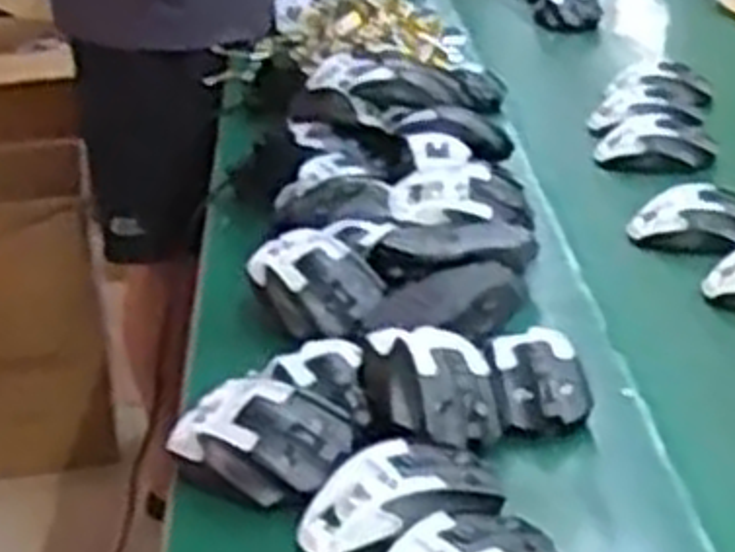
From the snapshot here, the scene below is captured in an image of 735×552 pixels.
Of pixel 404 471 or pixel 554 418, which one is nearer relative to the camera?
pixel 404 471

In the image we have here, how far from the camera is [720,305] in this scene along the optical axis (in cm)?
102.5

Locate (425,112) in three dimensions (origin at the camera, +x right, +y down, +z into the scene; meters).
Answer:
(0.055, -0.154, 1.290)

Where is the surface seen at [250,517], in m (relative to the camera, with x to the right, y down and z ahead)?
(-0.066, 0.138, 0.795)

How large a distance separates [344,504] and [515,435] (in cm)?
13.5

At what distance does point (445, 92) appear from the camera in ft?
4.28

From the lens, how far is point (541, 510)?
2.559 ft

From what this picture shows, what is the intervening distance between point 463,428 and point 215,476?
0.484ft

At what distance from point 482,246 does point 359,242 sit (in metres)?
0.10

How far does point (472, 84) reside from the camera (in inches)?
55.87

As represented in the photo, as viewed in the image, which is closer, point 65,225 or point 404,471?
point 404,471

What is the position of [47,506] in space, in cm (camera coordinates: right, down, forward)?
(-47.7, 34.6, 211.1)

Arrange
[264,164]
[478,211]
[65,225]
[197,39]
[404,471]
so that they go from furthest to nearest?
1. [65,225]
2. [197,39]
3. [264,164]
4. [478,211]
5. [404,471]

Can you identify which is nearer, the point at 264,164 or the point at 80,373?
the point at 264,164

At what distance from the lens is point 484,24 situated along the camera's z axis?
1.98 m

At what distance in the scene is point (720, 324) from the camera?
1.01 metres

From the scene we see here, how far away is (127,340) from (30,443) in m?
0.23

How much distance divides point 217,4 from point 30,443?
847 mm

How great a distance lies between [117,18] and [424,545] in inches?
49.10

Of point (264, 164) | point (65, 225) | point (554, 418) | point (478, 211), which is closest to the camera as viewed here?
point (554, 418)

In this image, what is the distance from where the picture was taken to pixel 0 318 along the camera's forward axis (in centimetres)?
207.3

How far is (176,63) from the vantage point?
1853mm

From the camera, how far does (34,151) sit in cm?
237.5
